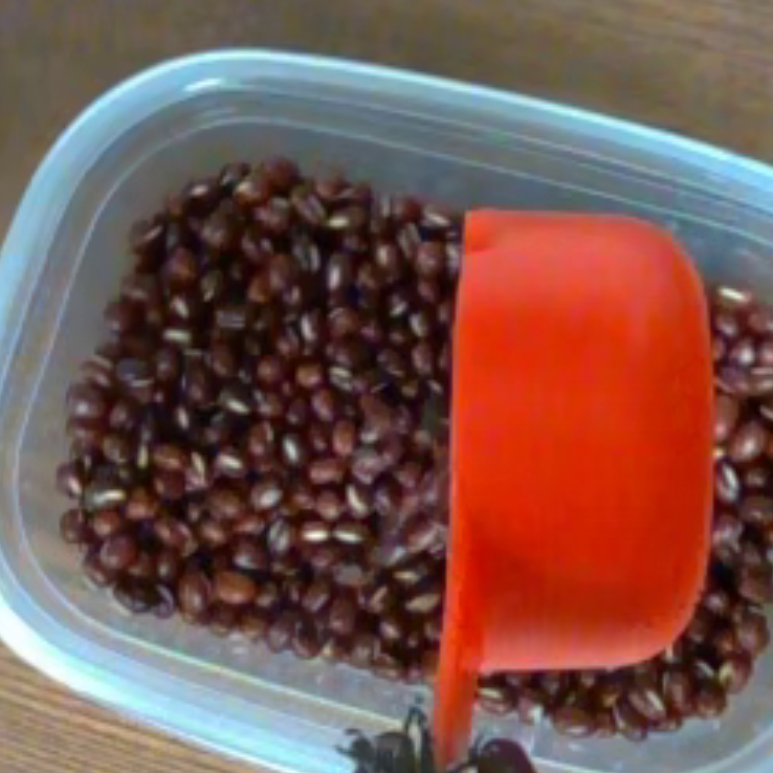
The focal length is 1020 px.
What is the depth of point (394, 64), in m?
0.26
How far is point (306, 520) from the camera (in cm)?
20.0
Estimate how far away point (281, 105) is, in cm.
18.3
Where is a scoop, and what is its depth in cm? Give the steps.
Location: (579, 356)
Opposite edges: (570, 667), (592, 215)
Size in pixels = √((592 − 570)² + (667 − 215)²) = 453 px
Actual size ≈ 5.1 cm
Depth = focal length × actual size / size in pixels = 1020 × 5.1 / 453 = 11.5 cm
